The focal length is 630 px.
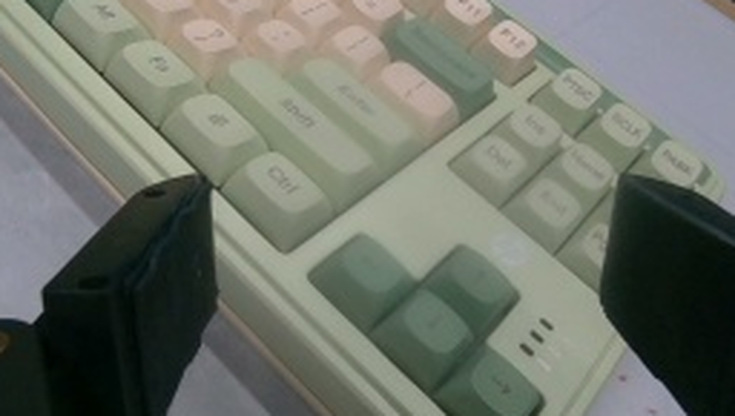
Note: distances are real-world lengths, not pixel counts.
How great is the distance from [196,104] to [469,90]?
8.1 cm

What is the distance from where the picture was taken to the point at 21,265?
0.476 feet

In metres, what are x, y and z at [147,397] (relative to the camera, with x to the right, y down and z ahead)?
(-0.025, 0.022, 0.072)

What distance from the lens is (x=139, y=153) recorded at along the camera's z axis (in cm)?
15.2

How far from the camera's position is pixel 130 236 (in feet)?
0.255

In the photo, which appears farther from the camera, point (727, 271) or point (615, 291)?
point (615, 291)

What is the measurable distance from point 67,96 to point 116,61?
0.015 metres

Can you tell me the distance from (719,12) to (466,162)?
311 millimetres

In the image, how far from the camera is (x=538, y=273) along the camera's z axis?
0.164 metres

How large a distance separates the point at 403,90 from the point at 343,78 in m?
0.018

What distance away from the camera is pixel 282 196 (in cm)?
14.7

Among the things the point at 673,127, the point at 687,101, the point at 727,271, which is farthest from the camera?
the point at 687,101

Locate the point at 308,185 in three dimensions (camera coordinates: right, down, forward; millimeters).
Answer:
(-14, -6, 151)

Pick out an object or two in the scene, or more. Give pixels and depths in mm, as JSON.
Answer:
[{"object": "green arrow keys", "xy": [429, 319], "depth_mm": 138}]

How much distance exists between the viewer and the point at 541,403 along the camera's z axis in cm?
14.1

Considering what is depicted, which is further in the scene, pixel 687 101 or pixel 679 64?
pixel 679 64

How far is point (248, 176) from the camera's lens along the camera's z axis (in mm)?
148

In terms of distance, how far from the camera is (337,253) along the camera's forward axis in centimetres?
14.6
